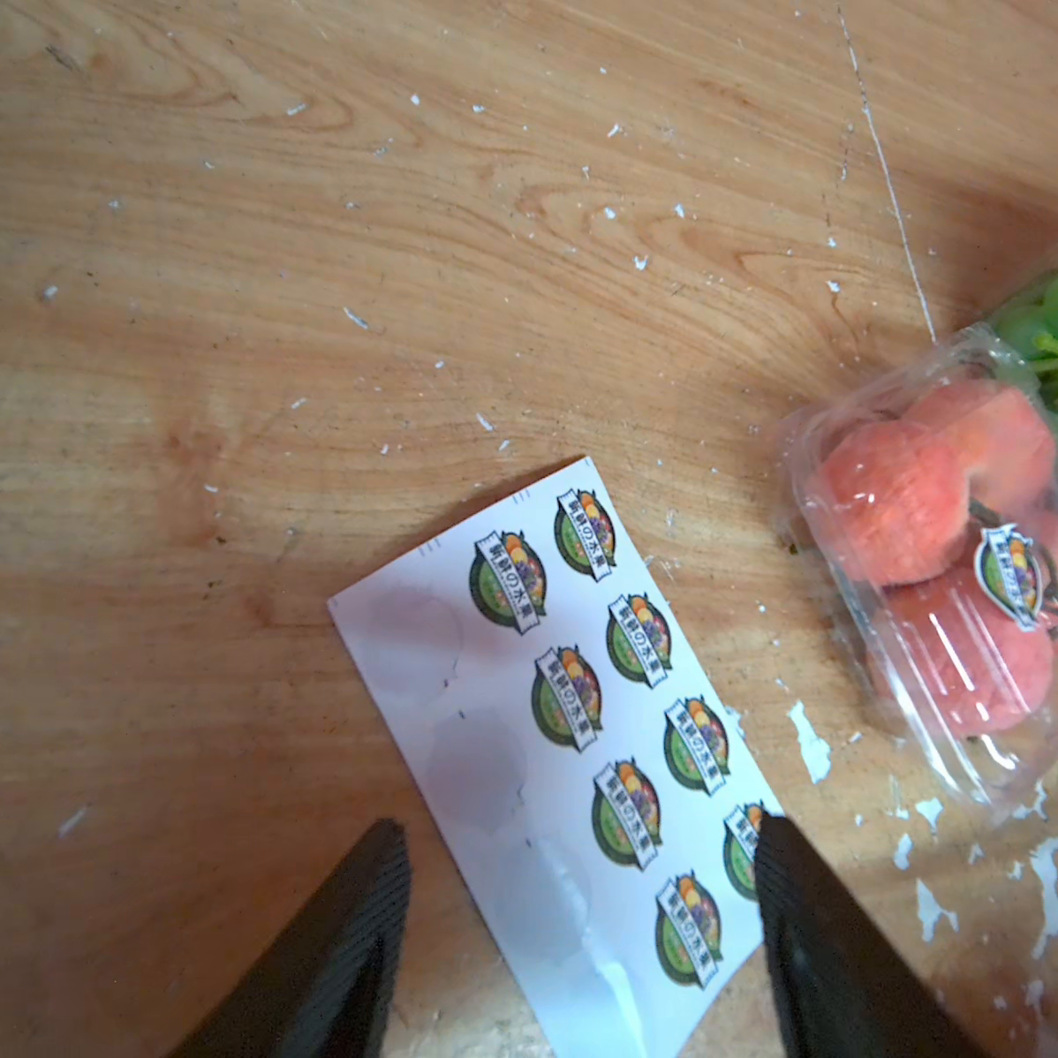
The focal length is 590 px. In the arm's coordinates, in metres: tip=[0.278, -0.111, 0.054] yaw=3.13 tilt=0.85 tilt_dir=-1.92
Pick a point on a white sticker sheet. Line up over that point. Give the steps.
White sticker sheet: pixel (544, 736)
Where the gripper would land: (508, 813)
Error right in the image ≈ 0.008 m
Error up in the image ≈ 0.015 m
Image right, in the arm's axes = (cos(yaw), sin(yaw)) = (cos(3.13), sin(3.13)) = (-1.000, 0.012)
Image up, in the arm's axes = (-sin(yaw), cos(yaw)) = (-0.012, -1.000)
Move = error right * image right + error up * image up = 0.008 * (-1.000, 0.012) + 0.015 * (-0.012, -1.000) = (-0.008, -0.015) m
New position = tip + move = (0.278, -0.111) + (-0.008, -0.015) = (0.270, -0.126) m
Length of the move = sqrt((-0.008)^2 + (-0.015)^2) = 0.017 m
Lined up already (within 0.02 m)? 0.017 < 0.02, so yes
